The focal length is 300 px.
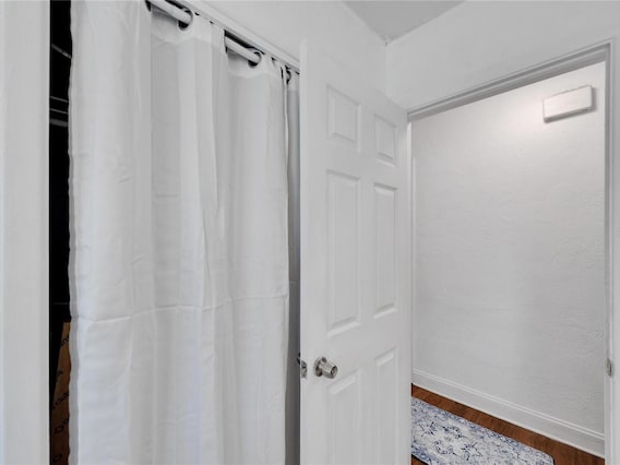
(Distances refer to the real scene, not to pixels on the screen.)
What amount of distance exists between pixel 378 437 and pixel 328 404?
17.9 inches

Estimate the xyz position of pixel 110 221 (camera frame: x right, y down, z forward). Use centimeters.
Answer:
(-47, -3, 69)

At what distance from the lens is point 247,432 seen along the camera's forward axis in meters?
1.00

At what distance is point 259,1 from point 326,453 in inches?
64.0

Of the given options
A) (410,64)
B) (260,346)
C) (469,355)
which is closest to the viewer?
(260,346)

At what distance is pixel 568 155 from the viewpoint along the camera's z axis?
78.9 inches

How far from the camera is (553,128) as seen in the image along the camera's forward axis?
2.06 meters

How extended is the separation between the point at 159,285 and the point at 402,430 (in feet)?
4.56

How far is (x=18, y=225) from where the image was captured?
0.60m

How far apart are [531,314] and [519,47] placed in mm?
1772

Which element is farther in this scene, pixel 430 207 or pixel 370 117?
pixel 430 207

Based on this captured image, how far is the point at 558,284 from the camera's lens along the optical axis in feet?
6.67

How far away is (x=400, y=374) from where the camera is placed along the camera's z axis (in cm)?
150

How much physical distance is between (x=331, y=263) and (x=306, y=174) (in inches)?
13.1

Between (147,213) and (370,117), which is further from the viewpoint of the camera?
(370,117)

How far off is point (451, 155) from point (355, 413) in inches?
86.4

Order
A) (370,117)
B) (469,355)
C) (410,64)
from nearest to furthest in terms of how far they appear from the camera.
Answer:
(370,117), (410,64), (469,355)

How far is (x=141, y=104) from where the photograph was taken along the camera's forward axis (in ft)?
2.49

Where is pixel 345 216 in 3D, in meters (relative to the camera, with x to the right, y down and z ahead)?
(0.14, -0.06, 1.15)

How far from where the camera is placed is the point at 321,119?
3.40ft

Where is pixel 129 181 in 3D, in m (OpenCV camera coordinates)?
(-0.45, -0.12, 0.73)

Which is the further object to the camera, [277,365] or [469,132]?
[469,132]

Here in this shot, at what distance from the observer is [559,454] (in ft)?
6.22
